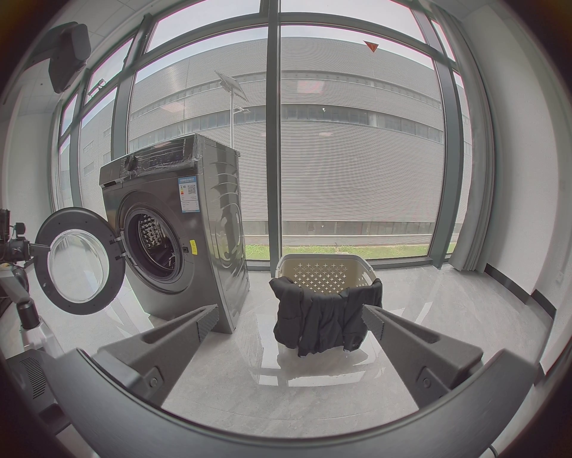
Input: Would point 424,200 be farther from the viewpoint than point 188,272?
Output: Yes
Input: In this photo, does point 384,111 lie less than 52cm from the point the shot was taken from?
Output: No
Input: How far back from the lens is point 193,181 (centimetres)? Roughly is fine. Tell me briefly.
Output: Roughly 41cm.
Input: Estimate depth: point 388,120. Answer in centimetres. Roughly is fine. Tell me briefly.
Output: Somewhere near 85cm.
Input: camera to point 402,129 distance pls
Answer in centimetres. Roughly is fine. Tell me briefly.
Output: 86cm, roughly.
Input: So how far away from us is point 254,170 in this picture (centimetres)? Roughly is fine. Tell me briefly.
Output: About 100cm.
